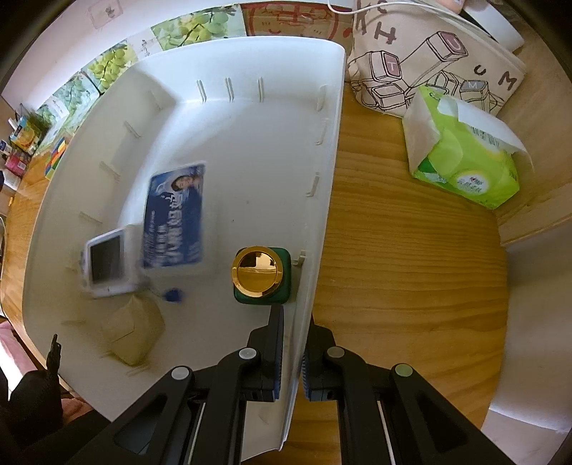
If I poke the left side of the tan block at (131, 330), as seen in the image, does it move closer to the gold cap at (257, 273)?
yes
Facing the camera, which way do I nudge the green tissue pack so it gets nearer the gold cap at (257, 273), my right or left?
right
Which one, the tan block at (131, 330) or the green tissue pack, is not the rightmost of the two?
the tan block
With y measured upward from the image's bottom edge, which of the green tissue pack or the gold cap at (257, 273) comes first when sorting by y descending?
the green tissue pack
